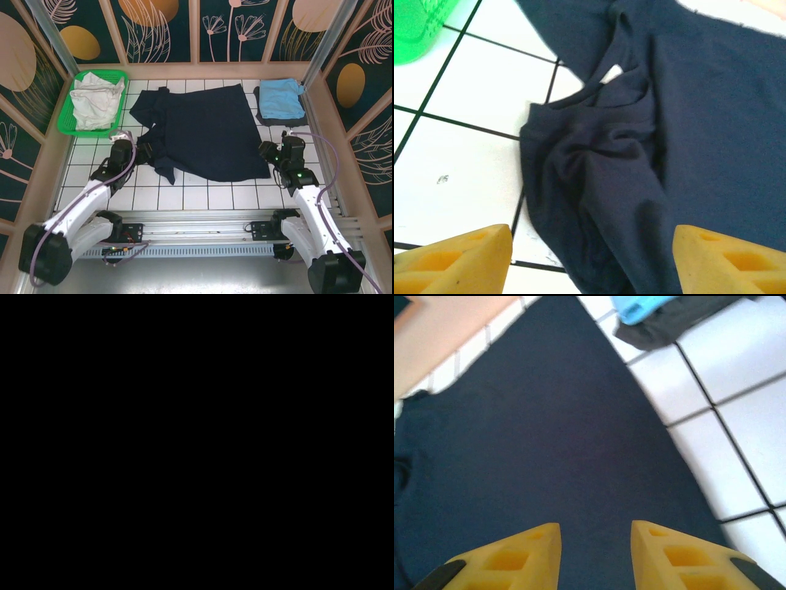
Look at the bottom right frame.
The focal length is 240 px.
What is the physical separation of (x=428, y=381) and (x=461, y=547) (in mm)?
442

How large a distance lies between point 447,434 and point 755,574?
505 millimetres

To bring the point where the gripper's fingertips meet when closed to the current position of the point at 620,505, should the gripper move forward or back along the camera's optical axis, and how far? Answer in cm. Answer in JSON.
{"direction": "forward", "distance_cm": 15.2}

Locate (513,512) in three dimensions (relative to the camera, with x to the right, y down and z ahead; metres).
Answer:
(-0.100, 0.087, 0.315)

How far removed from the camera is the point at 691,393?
24.6 cm

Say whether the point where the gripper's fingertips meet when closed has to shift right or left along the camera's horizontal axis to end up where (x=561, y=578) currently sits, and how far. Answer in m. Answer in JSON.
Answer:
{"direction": "left", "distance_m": 0.032}

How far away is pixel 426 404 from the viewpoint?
20.03 inches

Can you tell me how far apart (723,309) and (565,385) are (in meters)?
0.206

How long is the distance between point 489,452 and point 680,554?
36.1 centimetres

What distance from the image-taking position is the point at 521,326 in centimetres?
44.2

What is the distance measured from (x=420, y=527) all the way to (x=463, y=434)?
0.549 ft

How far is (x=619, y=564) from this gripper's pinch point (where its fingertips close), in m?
0.155

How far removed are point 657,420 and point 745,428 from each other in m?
0.079

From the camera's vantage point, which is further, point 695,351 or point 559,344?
point 559,344

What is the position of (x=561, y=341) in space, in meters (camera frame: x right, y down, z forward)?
(-0.044, -0.161, 0.373)

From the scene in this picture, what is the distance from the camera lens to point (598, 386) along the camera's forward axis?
309mm

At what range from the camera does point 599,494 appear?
26.1 cm

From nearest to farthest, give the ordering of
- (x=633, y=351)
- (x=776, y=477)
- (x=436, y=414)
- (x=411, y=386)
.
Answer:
(x=776, y=477) < (x=633, y=351) < (x=436, y=414) < (x=411, y=386)

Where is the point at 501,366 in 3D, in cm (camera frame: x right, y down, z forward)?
(-15.9, -14.3, 43.6)

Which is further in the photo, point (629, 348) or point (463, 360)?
point (463, 360)

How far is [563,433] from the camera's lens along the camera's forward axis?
12.38 inches

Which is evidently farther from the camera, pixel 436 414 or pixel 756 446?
pixel 436 414

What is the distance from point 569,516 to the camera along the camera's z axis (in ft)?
0.889

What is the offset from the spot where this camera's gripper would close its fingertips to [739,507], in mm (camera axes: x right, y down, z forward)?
(120, 16, 102)

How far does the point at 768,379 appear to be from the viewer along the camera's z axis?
214 mm

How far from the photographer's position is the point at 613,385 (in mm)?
297

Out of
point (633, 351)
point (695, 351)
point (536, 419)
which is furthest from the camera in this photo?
point (536, 419)
